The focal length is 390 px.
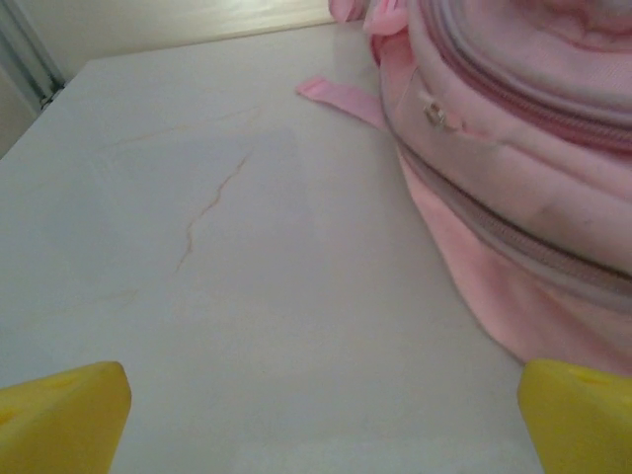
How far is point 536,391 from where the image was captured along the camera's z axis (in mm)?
88

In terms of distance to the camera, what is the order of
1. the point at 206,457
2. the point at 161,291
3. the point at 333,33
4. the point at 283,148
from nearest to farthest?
the point at 206,457 → the point at 161,291 → the point at 283,148 → the point at 333,33

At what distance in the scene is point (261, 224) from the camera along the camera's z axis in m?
0.22

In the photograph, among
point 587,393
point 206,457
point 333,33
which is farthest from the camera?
point 333,33

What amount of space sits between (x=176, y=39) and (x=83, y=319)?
0.34 metres

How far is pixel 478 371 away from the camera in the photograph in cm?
14.8

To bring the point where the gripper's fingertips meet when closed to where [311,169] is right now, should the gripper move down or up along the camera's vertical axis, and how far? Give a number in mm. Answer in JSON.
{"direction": "up", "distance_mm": 77}

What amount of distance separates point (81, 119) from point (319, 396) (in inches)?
12.82

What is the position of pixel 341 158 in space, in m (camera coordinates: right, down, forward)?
(0.016, -0.050, 0.249)

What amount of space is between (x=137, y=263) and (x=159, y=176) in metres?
0.08

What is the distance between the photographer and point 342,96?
300 millimetres

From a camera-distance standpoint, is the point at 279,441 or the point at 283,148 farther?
the point at 283,148

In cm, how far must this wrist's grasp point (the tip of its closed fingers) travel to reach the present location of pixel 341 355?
6.9

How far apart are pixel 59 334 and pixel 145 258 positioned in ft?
0.18

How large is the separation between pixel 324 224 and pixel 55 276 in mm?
152

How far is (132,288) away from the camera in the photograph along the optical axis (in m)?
0.20

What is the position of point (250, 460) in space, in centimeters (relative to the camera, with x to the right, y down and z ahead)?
(-2.4, 8.1, 13.8)

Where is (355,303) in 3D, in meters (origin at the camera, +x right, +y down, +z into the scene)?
(0.018, 0.031, 0.176)

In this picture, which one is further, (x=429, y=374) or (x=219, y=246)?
(x=219, y=246)

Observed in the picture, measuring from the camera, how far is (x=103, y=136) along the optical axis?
313 millimetres

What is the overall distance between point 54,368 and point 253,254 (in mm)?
104

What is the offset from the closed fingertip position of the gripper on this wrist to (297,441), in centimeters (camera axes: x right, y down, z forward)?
(-0.8, 4.0, 4.7)

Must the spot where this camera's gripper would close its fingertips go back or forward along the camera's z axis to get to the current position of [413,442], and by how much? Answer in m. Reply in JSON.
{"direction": "forward", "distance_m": 0.042}

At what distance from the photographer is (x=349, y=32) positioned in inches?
15.02

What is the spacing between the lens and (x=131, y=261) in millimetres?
214

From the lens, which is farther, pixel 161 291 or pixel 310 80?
pixel 310 80

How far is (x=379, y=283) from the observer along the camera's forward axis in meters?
0.18
